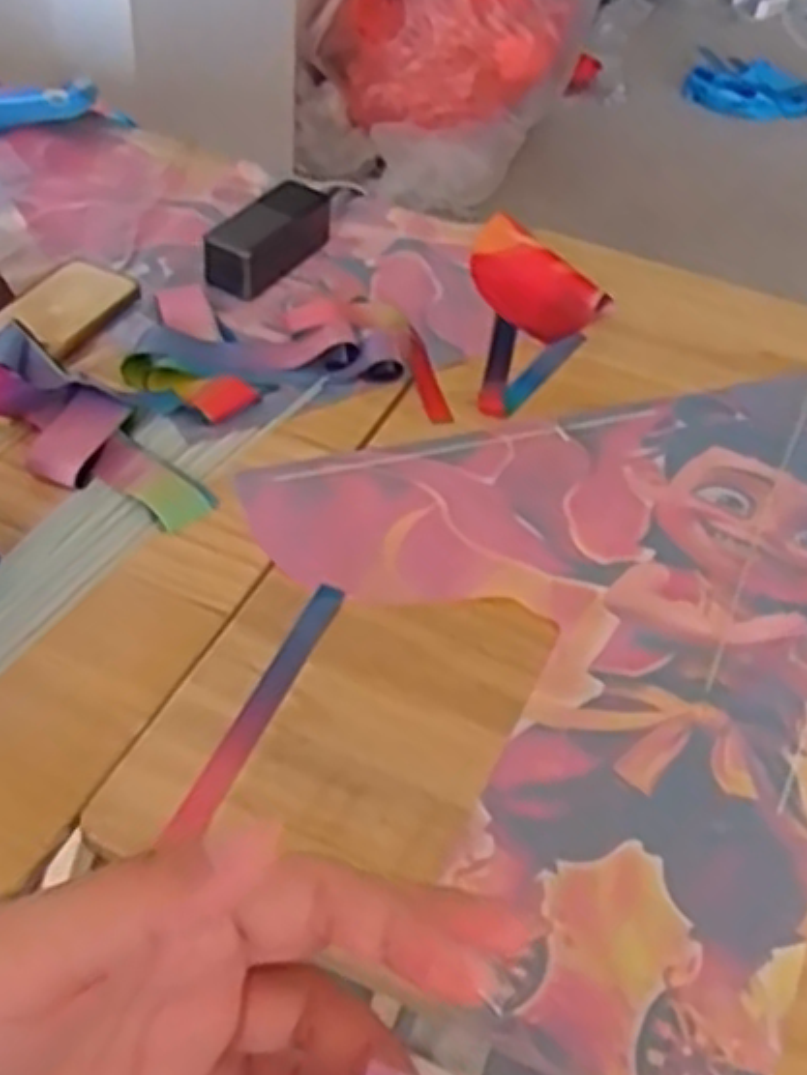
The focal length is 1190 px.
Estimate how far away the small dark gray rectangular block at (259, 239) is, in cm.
108.8
